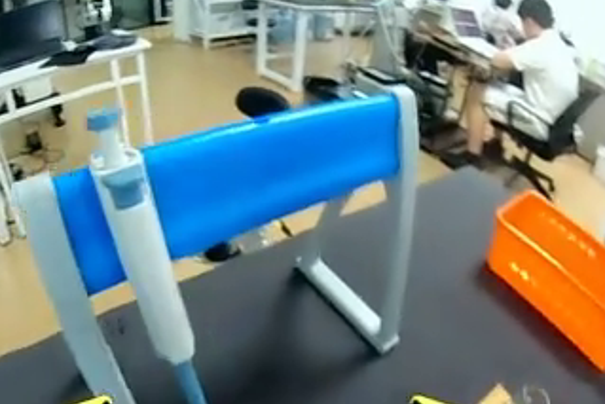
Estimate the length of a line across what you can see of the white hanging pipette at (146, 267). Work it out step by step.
Actual size ≈ 2.4 cm
Edge pixels: (126, 273), (171, 260)
Size in pixels = √((171 − 126)² + (273 − 260)²) = 47 px
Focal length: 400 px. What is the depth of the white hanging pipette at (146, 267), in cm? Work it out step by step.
Depth = focal length × actual size / size in pixels = 400 × 2.4 / 47 = 20.4 cm
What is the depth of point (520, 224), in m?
0.566
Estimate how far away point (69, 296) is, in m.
0.199
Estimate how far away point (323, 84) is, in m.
2.539
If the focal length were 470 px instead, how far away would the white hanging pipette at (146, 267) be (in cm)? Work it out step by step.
Depth = focal length × actual size / size in pixels = 470 × 2.4 / 47 = 24.0 cm
